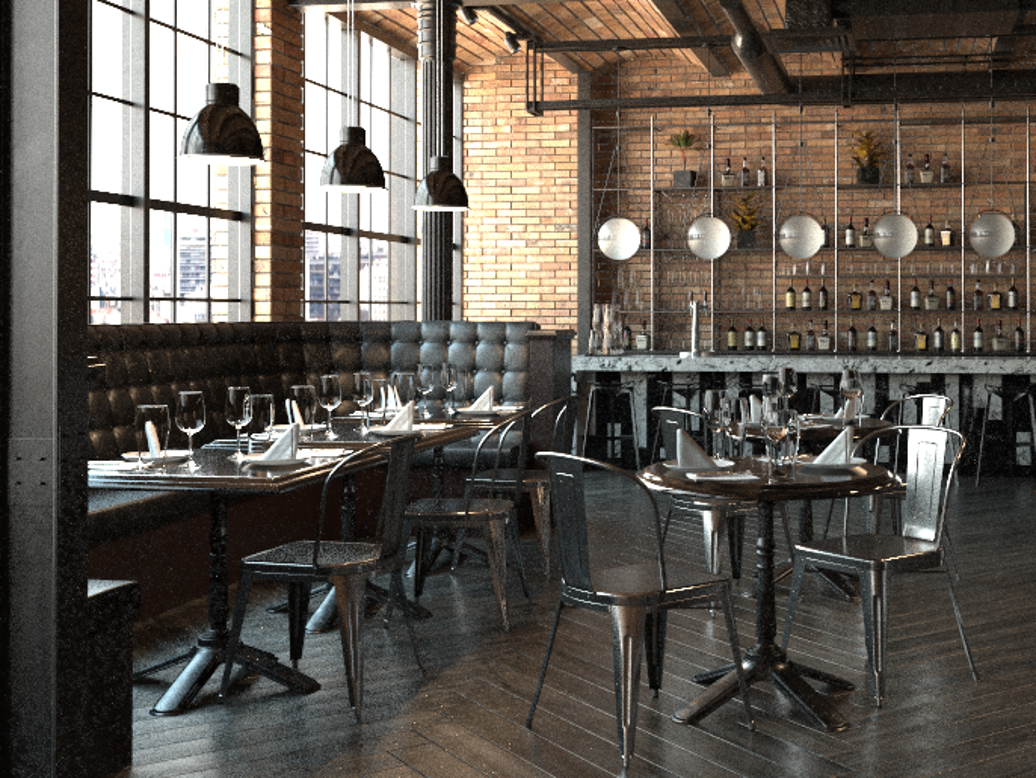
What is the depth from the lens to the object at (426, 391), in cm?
658.8
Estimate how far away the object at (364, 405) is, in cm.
574.4
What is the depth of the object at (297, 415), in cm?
569.2
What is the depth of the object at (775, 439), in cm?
418.7
